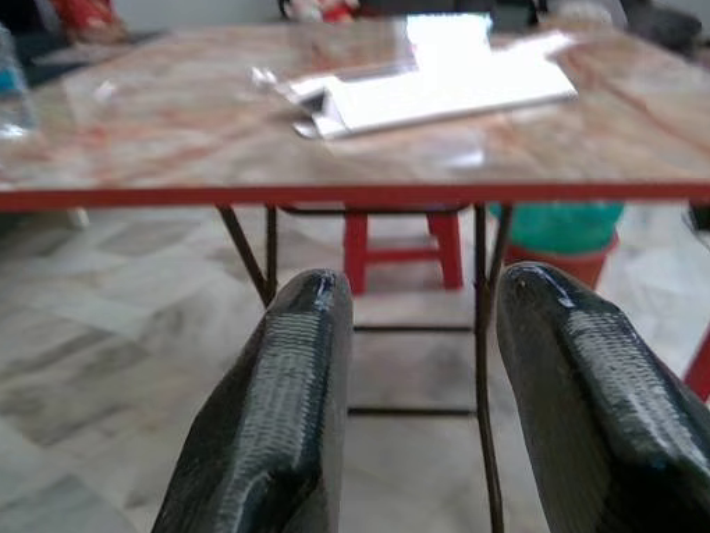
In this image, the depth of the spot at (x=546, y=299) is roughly 8.0 cm.
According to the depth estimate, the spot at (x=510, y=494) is 101.3 cm from the camera.
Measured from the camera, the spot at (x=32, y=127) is 59.9 cm away.
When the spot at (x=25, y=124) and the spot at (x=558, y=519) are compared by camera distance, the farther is the spot at (x=25, y=124).
